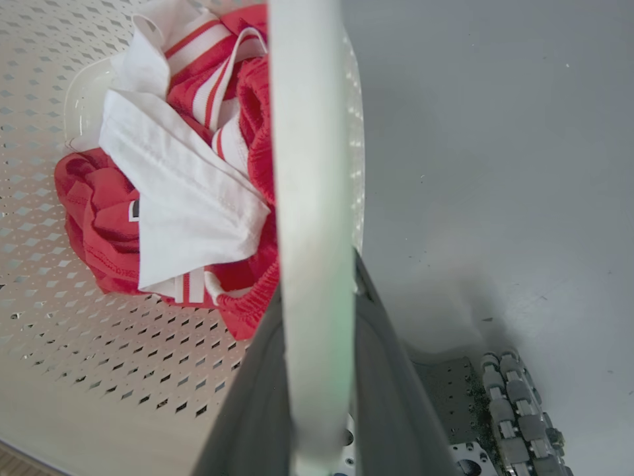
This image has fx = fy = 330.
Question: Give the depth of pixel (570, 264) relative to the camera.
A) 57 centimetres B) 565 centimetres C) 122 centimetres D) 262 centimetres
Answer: A) 57 centimetres

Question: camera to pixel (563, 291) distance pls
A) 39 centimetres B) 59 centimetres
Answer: B) 59 centimetres

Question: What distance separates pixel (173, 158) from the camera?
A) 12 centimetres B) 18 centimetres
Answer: B) 18 centimetres

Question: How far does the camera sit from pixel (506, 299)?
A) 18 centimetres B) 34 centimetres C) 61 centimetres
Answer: C) 61 centimetres

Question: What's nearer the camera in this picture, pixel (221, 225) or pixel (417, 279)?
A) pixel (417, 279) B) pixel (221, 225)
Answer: B) pixel (221, 225)

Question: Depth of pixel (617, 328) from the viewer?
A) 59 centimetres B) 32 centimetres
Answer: A) 59 centimetres

